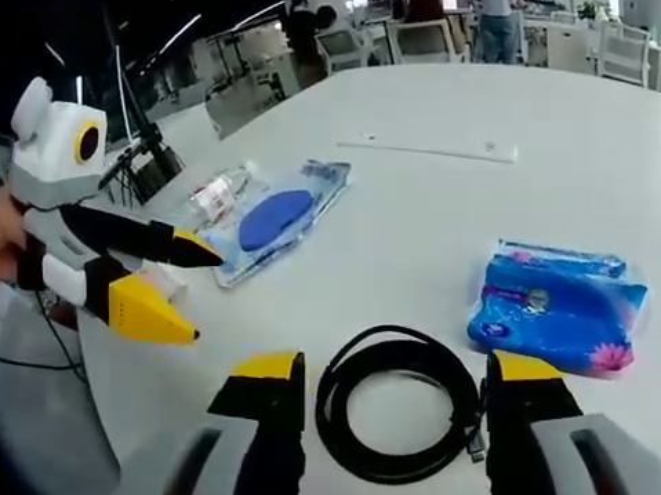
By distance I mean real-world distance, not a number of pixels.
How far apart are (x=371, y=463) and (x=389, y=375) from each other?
0.07 meters

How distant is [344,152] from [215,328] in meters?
0.33

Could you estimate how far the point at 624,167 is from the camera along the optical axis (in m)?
0.23

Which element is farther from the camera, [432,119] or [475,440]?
[432,119]

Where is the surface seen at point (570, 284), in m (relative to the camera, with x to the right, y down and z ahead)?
(0.165, 0.031, 0.153)

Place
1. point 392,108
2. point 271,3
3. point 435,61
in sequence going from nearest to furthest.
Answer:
point 392,108, point 435,61, point 271,3

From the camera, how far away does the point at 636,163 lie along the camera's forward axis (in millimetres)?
220

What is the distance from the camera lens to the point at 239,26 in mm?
4002

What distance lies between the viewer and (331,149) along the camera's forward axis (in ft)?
1.57

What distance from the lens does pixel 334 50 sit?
97.25 inches

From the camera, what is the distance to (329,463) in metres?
0.16

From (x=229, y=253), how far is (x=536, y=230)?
340 millimetres

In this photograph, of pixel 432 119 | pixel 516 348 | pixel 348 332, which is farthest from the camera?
pixel 432 119

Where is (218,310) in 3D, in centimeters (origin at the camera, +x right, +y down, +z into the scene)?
(-12.3, 6.9, 29.5)

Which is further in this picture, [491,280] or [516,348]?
[491,280]

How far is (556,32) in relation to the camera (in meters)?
1.49

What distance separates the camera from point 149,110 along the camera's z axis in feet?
11.65

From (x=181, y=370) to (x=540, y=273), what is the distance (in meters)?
0.33

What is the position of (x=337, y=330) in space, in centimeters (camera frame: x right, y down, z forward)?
(0.4, 6.8, 23.4)

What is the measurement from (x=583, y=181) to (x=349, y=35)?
2.77 meters

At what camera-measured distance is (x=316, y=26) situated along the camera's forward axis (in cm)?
231.3

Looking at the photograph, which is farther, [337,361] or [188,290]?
[188,290]

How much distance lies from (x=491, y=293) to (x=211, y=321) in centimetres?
26.7
